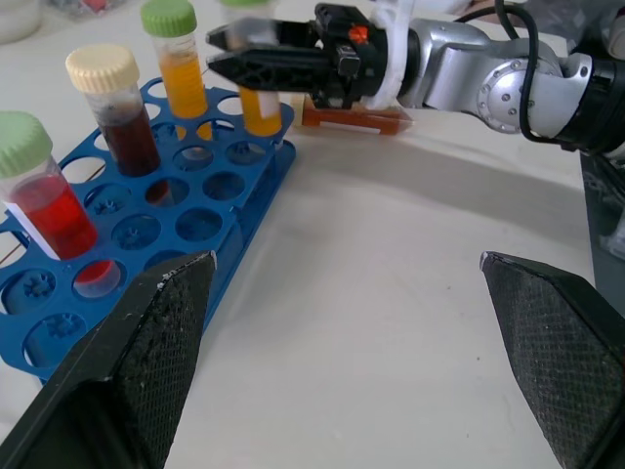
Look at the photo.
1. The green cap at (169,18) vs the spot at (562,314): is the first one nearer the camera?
No
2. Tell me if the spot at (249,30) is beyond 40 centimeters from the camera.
No
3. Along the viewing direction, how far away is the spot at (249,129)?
Maybe 29.1 centimeters.
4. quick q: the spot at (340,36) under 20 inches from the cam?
Yes
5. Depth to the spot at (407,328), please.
24.7 centimeters from the camera.
